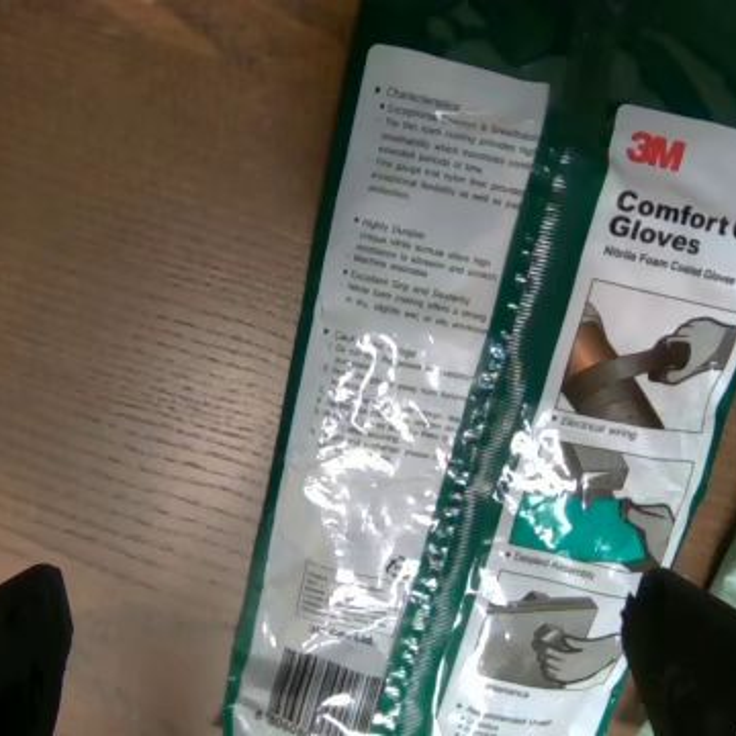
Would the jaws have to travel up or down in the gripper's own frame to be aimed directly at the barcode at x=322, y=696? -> down
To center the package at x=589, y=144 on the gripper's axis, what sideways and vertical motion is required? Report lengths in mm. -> right by 67mm / up by 48mm
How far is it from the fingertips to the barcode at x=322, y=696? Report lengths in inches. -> approximately 6.1in
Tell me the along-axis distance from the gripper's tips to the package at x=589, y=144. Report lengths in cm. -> approximately 11.6cm
